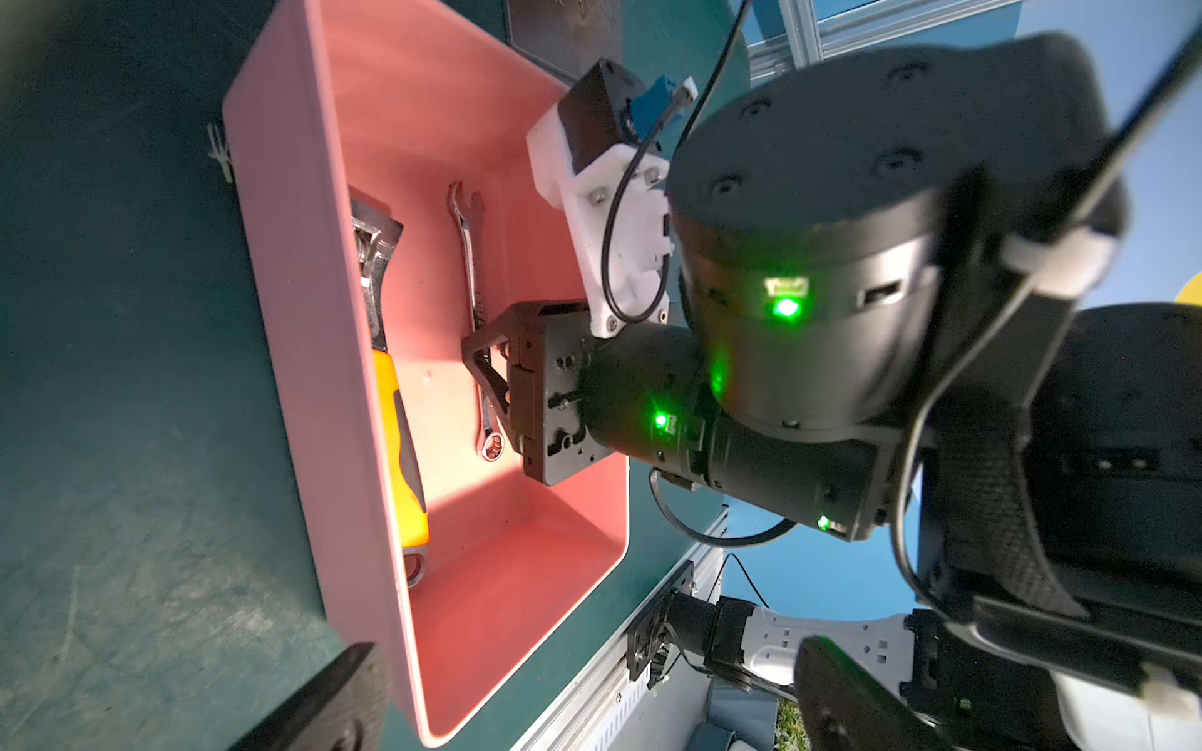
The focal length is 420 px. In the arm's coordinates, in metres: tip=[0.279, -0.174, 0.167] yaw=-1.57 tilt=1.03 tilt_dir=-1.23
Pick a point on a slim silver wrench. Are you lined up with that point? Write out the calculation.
Slim silver wrench: pixel (469, 260)
Going straight down, the gripper lands at: (365, 518)
Error right in the image ≈ 0.095 m
Error up in the image ≈ 0.091 m
Image right, in the arm's axes = (cos(yaw), sin(yaw)) = (cos(-1.57), sin(-1.57)) = (0.001, -1.000)
Image up, in the arm's axes = (-sin(yaw), cos(yaw)) = (1.000, 0.001)
Move = error right * image right + error up * image up = 0.095 * (0.001, -1.000) + 0.091 * (1.000, 0.001) = (0.091, -0.095) m
Target = tip + move = (0.279, -0.174) + (0.091, -0.095) = (0.370, -0.269) m
Length of the move = sqrt(0.091^2 + (-0.095)^2) = 0.132 m
Lined up (within 0.02 m)? 0.132 >= 0.02, so no
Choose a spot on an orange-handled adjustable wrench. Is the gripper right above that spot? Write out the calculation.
Orange-handled adjustable wrench: pixel (397, 423)
Going straight down, the gripper lands at: (365, 518)
Error right in the image ≈ 0.040 m
Error up in the image ≈ 0.017 m
Image right, in the arm's axes = (cos(yaw), sin(yaw)) = (cos(-1.57), sin(-1.57)) = (0.001, -1.000)
Image up, in the arm's axes = (-sin(yaw), cos(yaw)) = (1.000, 0.001)
Move = error right * image right + error up * image up = 0.040 * (0.001, -1.000) + 0.017 * (1.000, 0.001) = (0.017, -0.040) m
Target = tip + move = (0.279, -0.174) + (0.017, -0.040) = (0.296, -0.214) m
Length of the move = sqrt(0.017^2 + (-0.040)^2) = 0.043 m
Lined up (within 0.02 m)? 0.043 >= 0.02, so no
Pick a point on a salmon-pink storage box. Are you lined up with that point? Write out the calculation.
Salmon-pink storage box: pixel (285, 260)
Going straight down, the gripper lands at: (365, 518)
Error right in the image ≈ -0.006 m
Error up in the image ≈ 0.081 m
Image right, in the arm's axes = (cos(yaw), sin(yaw)) = (cos(-1.57), sin(-1.57)) = (0.001, -1.000)
Image up, in the arm's axes = (-sin(yaw), cos(yaw)) = (1.000, 0.001)
Move = error right * image right + error up * image up = -0.006 * (0.001, -1.000) + 0.081 * (1.000, 0.001) = (0.081, 0.006) m
Target = tip + move = (0.279, -0.174) + (0.081, 0.006) = (0.360, -0.168) m
Length of the move = sqrt(0.081^2 + 0.006^2) = 0.081 m
Lined up (within 0.02 m)? 0.081 >= 0.02, so no
